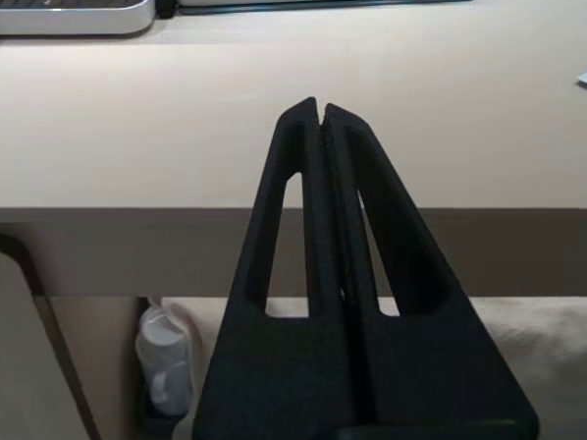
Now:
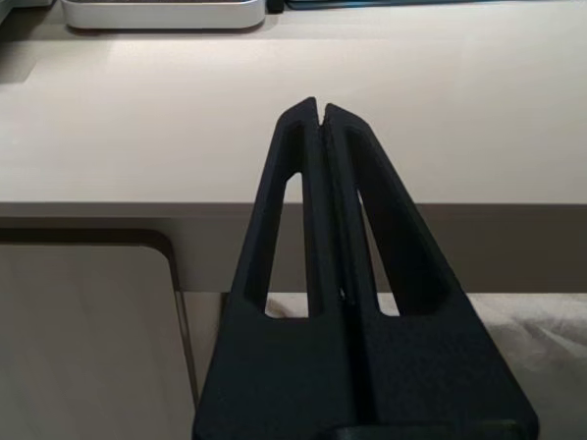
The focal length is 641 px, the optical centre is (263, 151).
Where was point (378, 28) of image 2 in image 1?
[263, 33]
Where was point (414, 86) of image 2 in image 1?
[284, 91]
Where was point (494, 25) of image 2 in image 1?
[380, 29]
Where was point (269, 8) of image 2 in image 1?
[158, 13]
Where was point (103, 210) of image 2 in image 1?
out of view
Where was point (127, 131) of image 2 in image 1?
out of view
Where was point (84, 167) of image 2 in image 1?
out of view
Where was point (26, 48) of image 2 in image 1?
out of view
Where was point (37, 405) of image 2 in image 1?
out of view
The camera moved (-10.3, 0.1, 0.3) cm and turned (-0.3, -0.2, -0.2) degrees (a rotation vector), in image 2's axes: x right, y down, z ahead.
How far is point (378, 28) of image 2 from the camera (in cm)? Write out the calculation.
Same point in image 1: (263, 33)
Lens distortion: small
With the camera's turn undone = (263, 33) rotated by (0.3, 0.2, 0.2) degrees = (266, 30)
Disparity in x = 266 - 378 = -112 px
Pixels from centre = 266 - 263 = 3 px
Depth = (focal length · move right - pixels from centre · move ahead) / disparity = (641 · (-10.3) - 3 · 0.3) / (-112) = (-6602.3 - 0.9) / (-112) = -6603.2 / (-112) = 59.0 cm
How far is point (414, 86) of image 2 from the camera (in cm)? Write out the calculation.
Same point in image 1: (284, 91)
Lens distortion: small
With the camera's turn undone = (284, 91) rotated by (0.3, 0.2, 0.2) degrees = (286, 88)
Disparity in x = 286 - 414 = -128 px
Pixels from centre = 286 - 263 = 23 px
Depth = (focal length · move right - pixels from centre · move ahead) / disparity = (641 · (-10.3) - 23 · 0.3) / (-128) = (-6602.3 - 6.9) / (-128) = -6609.2 / (-128) = 51.6 cm
